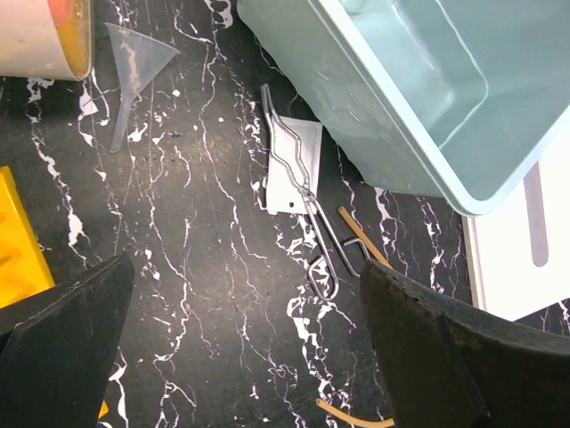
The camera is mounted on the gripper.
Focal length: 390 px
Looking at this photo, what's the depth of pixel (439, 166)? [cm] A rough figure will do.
Pixel (439, 166) sits about 30 centimeters away.
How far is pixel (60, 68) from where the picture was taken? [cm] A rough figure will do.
Around 21 centimeters.
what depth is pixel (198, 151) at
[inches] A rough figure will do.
Depth: 14 inches.
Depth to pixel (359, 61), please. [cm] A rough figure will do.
Around 27 centimeters.
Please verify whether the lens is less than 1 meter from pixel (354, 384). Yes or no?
yes
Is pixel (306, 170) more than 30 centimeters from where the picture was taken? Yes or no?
yes
